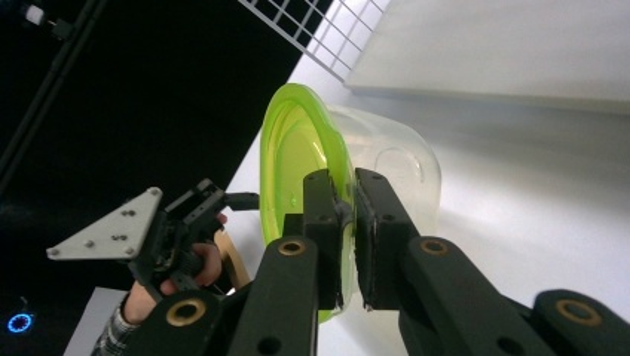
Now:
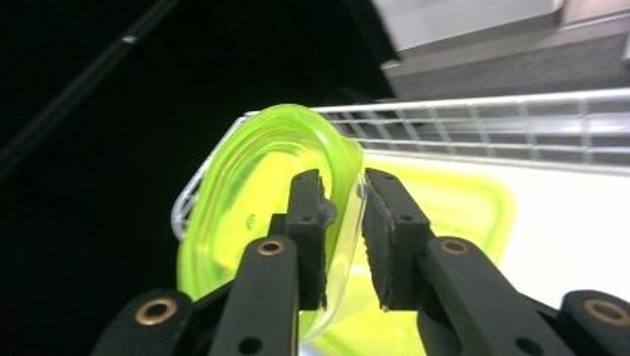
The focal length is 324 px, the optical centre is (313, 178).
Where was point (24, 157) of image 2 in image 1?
[98, 26]
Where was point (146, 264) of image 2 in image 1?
[227, 139]
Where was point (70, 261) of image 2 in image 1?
[160, 132]
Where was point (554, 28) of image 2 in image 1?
out of view
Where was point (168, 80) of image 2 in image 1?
out of view
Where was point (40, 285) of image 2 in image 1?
[140, 152]
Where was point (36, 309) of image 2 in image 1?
[142, 173]
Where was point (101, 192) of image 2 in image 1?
[173, 63]
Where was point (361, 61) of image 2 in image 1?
out of view
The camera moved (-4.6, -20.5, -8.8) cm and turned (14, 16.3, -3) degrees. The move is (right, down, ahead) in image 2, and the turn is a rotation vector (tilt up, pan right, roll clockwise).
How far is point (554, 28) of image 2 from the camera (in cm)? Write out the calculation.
Same point in image 1: out of view, so can't triangulate
Depth ≈ 138.5 cm
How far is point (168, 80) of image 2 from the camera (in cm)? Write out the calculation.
Same point in image 1: out of view, so can't triangulate
Depth ≈ 109.0 cm
